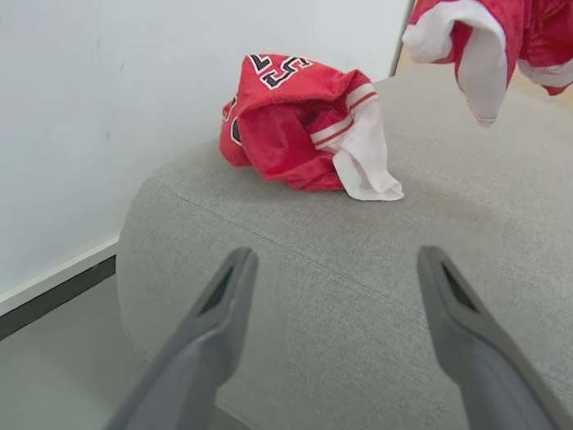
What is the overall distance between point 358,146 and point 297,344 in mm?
185

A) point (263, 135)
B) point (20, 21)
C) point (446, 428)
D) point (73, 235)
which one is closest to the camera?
point (446, 428)

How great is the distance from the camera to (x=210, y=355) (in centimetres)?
8.1

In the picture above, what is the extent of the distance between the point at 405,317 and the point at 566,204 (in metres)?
0.271

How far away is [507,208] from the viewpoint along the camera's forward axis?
392 millimetres

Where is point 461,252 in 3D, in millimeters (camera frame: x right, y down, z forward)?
(155, 33, 337)

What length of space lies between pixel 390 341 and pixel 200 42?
1.989 feet

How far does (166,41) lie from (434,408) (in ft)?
2.050

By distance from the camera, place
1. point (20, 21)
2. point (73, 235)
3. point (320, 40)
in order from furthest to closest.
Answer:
point (320, 40)
point (73, 235)
point (20, 21)

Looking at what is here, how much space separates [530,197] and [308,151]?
252 millimetres

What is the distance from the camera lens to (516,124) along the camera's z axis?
24.49 inches

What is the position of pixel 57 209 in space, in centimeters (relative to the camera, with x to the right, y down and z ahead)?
(-32.7, -0.8, 60.5)

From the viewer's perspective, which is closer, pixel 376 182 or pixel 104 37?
pixel 376 182

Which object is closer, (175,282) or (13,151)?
(175,282)

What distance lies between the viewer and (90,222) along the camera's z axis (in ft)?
2.175

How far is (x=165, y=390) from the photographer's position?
0.069 metres

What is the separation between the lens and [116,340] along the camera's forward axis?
2.067 feet

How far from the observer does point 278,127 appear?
35.8 centimetres

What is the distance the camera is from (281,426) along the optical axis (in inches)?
15.31

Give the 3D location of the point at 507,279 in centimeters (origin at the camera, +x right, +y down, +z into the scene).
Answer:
(18.8, 5.5, 31.8)

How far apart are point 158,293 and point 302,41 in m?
0.751

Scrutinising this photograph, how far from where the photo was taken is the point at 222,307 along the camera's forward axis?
0.088 m
